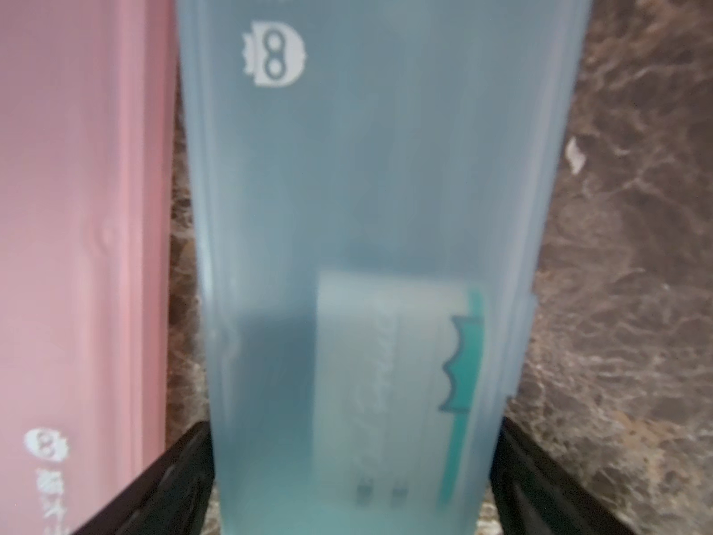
checking depth order, the spot at x=696, y=474 or the spot at x=680, y=22 nearer the camera? -> spot at x=680, y=22
How far back from the lens is the spot at x=221, y=449 in inches? -> 2.9
what depth is the marble table at pixel x=663, y=232 at
Measure in inches. -> 3.3
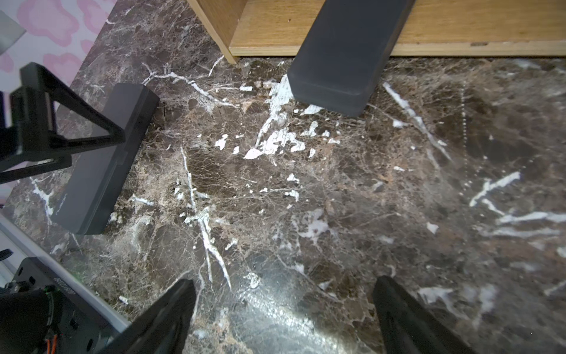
checking depth order, the spot at x=112, y=32 or the marble table at pixel x=305, y=199 nearer the camera? -> marble table at pixel x=305, y=199
How far back from the lens is the spot at x=205, y=161 in inches? -> 9.3
what depth is the spot at x=345, y=191 at
Measure in inches. -> 6.9
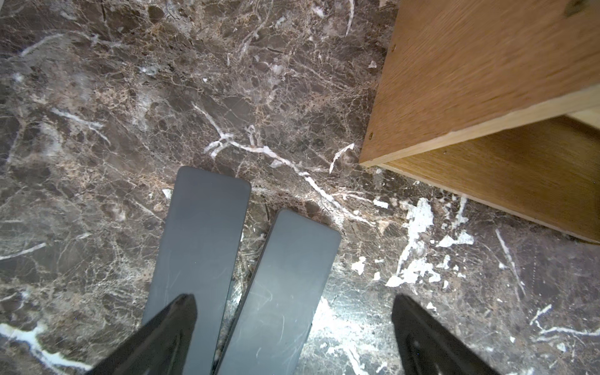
How far back from the lens is the spot at x=442, y=14 in inches? -> 6.3
what depth is the spot at x=179, y=247 at
Measure in inches. -> 7.3
